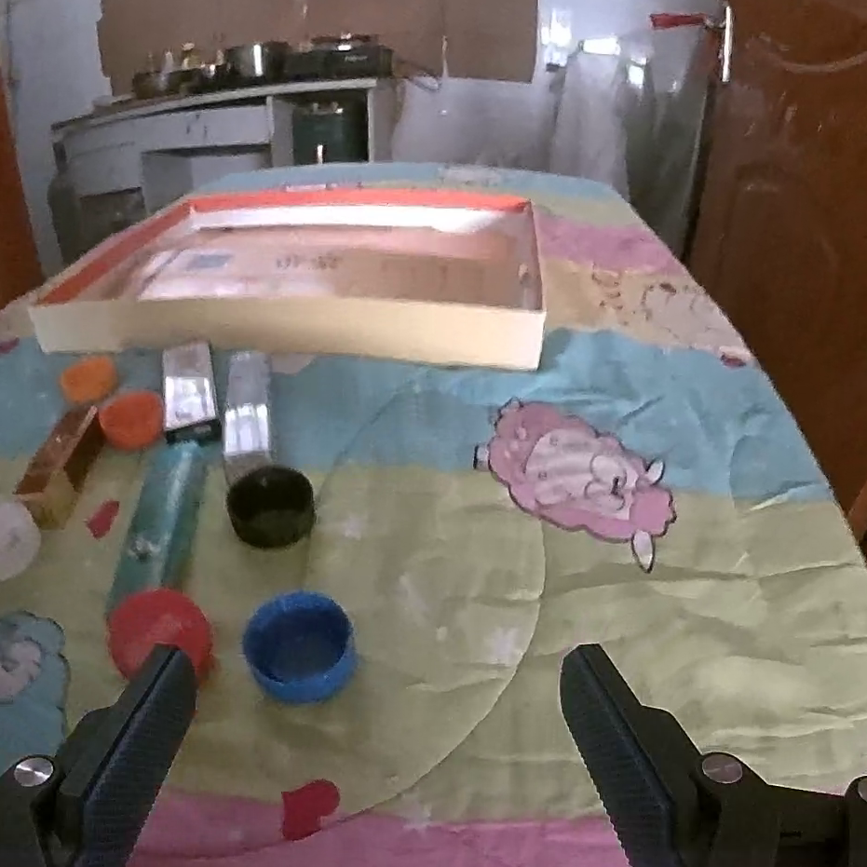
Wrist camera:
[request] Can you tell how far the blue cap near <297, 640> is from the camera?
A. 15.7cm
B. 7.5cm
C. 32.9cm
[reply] A.
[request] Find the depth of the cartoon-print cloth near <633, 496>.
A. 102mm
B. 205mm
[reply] B.
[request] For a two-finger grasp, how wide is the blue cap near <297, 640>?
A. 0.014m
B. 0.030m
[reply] B.
